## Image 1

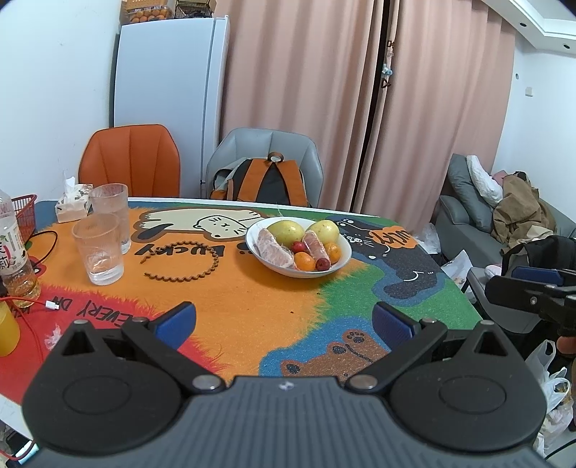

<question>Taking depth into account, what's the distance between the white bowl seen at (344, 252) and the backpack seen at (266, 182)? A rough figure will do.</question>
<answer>around 551 millimeters</answer>
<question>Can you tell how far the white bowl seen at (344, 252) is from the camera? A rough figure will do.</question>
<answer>around 521 millimeters</answer>
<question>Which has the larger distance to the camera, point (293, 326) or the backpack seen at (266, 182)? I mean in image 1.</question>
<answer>the backpack seen at (266, 182)</answer>
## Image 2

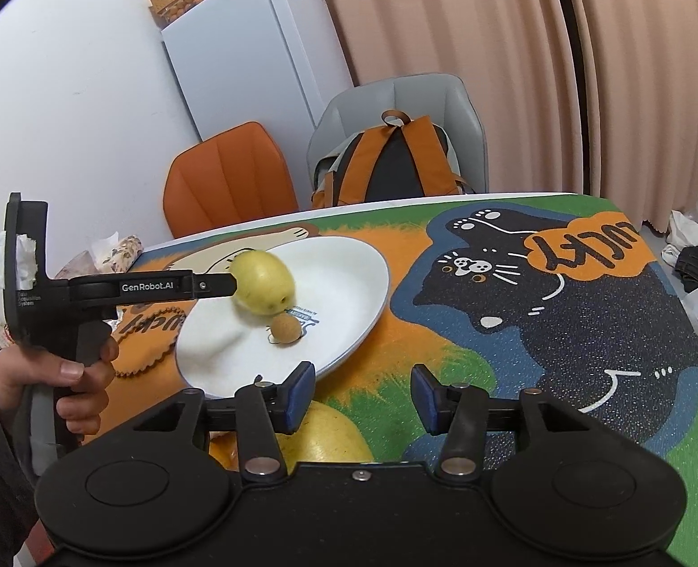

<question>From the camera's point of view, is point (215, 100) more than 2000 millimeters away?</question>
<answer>no</answer>
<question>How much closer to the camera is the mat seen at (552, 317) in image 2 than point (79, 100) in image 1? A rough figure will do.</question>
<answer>512 millimeters</answer>
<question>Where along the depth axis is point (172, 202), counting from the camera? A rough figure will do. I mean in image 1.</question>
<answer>around 694 millimeters</answer>
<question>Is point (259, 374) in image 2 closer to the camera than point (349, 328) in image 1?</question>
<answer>yes</answer>
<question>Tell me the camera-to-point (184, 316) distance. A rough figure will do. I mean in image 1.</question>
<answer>around 119 millimeters</answer>
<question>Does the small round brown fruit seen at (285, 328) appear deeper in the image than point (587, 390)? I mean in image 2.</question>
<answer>yes</answer>
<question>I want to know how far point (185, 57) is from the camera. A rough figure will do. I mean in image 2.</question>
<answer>around 932 millimeters</answer>
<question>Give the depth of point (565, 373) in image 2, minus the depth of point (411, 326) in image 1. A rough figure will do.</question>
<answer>91 millimeters</answer>
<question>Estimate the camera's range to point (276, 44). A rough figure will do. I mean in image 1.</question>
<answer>around 1360 millimeters</answer>
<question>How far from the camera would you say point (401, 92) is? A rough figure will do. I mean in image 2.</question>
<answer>around 755 millimeters</answer>
